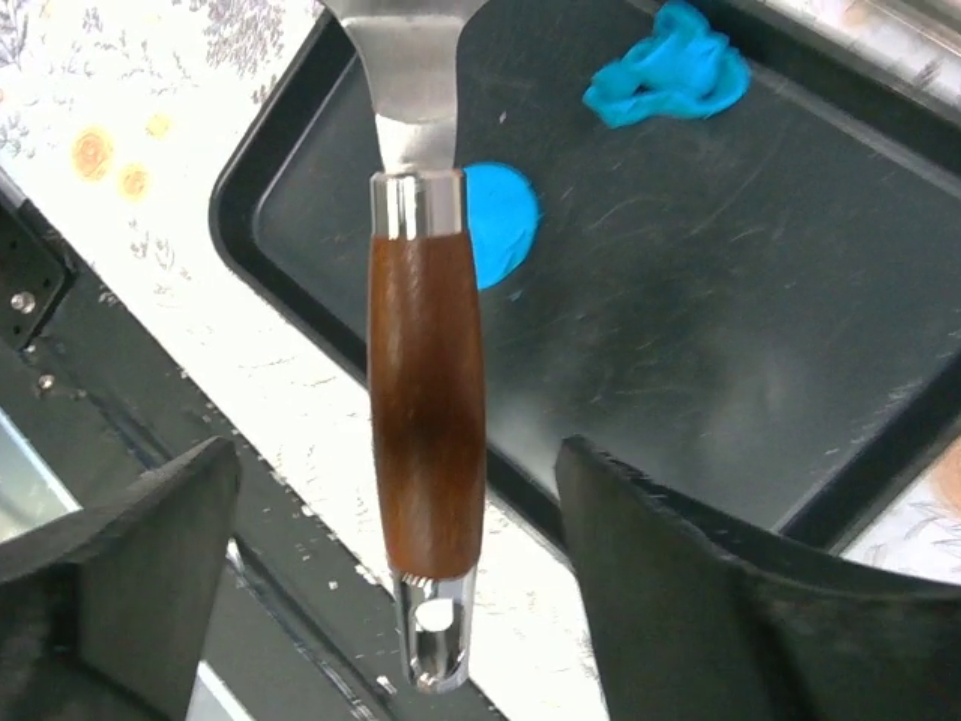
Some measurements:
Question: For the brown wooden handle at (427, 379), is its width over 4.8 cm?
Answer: no

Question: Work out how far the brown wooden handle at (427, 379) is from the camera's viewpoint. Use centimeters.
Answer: about 12.8 cm

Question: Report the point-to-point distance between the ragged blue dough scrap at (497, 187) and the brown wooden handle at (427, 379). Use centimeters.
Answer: about 21.9 cm

